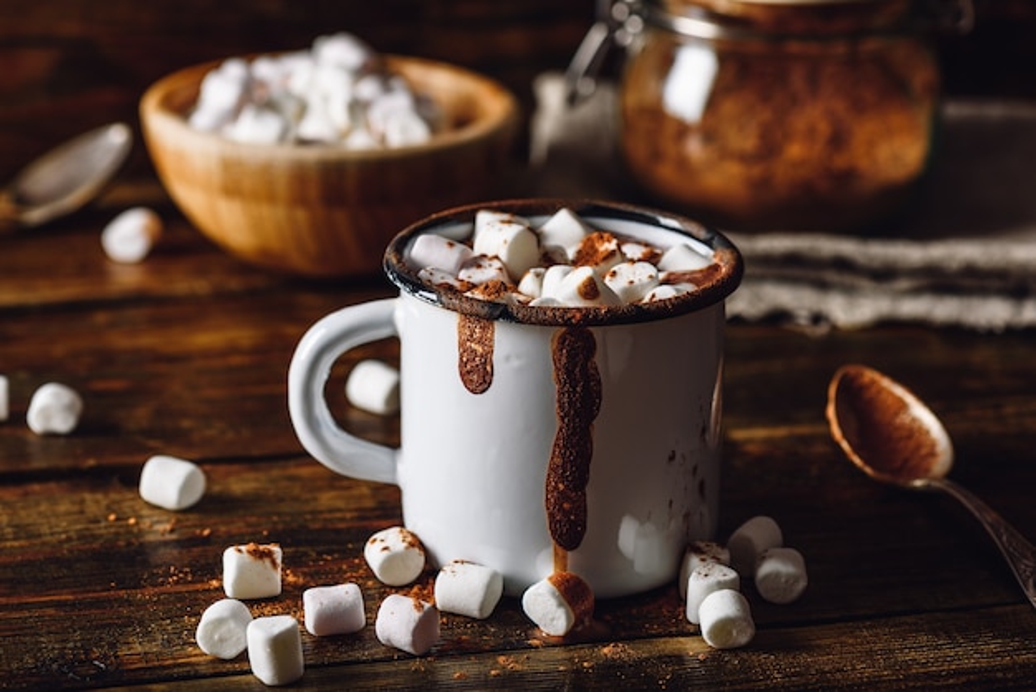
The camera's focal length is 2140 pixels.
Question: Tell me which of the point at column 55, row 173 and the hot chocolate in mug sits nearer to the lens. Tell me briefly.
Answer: That's the hot chocolate in mug.

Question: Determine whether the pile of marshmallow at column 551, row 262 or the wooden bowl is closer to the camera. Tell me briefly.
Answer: Going with the pile of marshmallow.

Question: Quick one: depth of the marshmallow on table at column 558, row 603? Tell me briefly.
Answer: About 517 mm.

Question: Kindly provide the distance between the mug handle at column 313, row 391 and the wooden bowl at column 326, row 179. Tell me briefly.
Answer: About 168 mm.

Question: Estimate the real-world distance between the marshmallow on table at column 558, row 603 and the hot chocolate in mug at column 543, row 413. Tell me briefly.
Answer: Looks like 46 mm.

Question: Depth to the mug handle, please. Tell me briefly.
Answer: It's 547 mm away.

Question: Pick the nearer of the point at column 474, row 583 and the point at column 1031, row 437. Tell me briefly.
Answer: The point at column 474, row 583 is in front.

